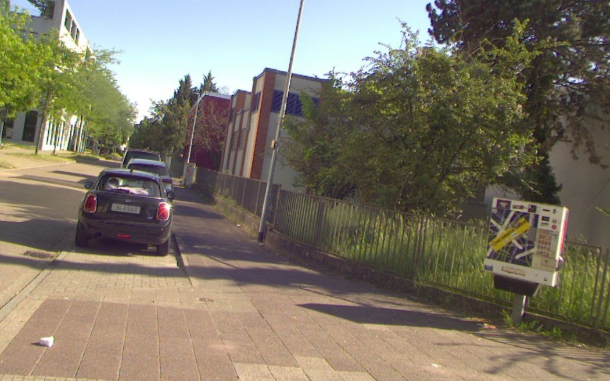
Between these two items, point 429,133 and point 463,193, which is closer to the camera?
point 429,133

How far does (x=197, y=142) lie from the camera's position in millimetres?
55921

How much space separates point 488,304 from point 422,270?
1256 mm

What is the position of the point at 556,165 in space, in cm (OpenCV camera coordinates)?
(1238, -122, 3016)

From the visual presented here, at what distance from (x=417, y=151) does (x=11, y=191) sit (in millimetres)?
12442

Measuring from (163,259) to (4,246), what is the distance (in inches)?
106

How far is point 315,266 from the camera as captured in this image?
37.5 ft

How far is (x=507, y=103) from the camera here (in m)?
13.6

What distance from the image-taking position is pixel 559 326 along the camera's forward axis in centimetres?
830

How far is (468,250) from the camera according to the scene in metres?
10.6

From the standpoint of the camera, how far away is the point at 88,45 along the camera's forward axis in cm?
6530

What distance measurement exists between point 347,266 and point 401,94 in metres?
4.52

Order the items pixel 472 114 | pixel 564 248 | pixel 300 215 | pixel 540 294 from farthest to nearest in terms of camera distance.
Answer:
1. pixel 472 114
2. pixel 300 215
3. pixel 540 294
4. pixel 564 248

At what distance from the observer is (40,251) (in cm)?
911

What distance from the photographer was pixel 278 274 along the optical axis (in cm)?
973

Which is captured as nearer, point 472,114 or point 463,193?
point 472,114

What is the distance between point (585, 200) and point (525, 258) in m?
22.2

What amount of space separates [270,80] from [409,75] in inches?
517

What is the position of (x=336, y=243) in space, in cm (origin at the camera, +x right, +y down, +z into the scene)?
(60, 102, 1170)

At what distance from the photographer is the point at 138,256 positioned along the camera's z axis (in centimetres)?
998

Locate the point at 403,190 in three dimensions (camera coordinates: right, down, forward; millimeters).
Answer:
(2555, -17, 15519)

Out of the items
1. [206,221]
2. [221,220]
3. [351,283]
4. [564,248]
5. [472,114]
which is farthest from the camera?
[221,220]

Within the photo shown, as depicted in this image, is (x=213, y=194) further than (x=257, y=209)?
Yes
